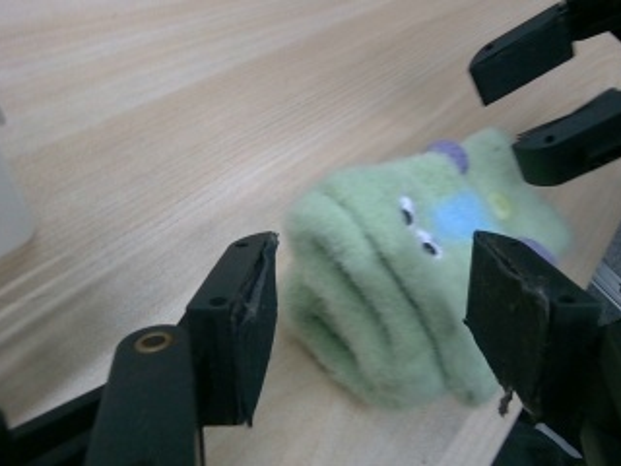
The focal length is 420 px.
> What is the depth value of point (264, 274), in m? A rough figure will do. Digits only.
0.08
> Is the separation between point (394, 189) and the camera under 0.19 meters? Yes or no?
yes
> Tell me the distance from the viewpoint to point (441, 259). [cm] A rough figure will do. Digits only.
10
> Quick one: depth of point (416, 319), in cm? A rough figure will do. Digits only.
10
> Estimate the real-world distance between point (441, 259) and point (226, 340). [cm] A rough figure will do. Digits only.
6
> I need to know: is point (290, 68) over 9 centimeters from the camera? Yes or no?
yes
